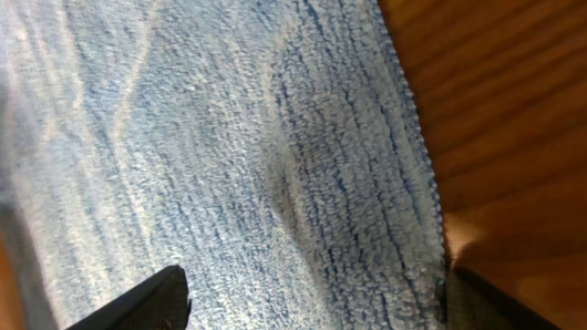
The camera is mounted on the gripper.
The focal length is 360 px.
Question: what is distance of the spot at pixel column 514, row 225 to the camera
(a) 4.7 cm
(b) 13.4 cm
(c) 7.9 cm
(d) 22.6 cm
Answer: (c)

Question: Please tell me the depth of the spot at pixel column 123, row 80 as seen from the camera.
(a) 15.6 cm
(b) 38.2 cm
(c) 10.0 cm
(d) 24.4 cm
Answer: (a)

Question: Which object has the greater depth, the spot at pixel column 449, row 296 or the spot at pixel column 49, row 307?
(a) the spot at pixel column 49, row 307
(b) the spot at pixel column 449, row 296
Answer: (a)

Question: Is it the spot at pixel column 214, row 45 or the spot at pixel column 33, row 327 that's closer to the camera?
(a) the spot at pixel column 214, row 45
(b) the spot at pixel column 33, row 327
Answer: (a)

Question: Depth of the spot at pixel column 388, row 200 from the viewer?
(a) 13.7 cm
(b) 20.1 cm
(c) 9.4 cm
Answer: (c)

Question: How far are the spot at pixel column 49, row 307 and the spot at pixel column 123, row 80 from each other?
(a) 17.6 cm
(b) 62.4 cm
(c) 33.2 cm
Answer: (a)

